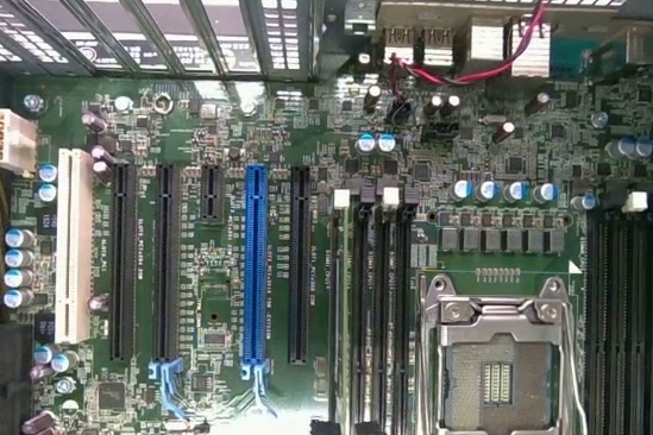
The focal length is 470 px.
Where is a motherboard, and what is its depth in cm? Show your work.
Position in the image: (265, 263)
Opposite edges: (14, 309), (636, 305)
Size in pixels = √((636 - 14)² + (309 - 305)²) = 622 px
Actual size ≈ 29.6 cm
Distance from the camera = focal length · actual size / size in pixels = 470 · 29.6 / 622 = 22.4 cm
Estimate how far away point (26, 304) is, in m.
0.22
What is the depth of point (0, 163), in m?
0.20
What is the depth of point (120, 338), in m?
0.21
